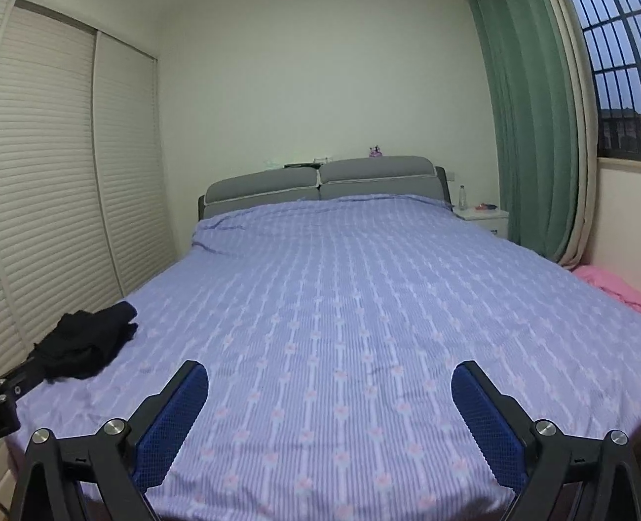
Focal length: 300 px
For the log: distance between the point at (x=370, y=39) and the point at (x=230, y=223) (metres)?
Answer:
1.93 meters
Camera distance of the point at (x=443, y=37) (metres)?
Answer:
1.99 meters
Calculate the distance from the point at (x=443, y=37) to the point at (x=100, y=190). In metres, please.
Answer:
2.95 meters
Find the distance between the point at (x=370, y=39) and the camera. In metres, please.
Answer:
2.07 meters
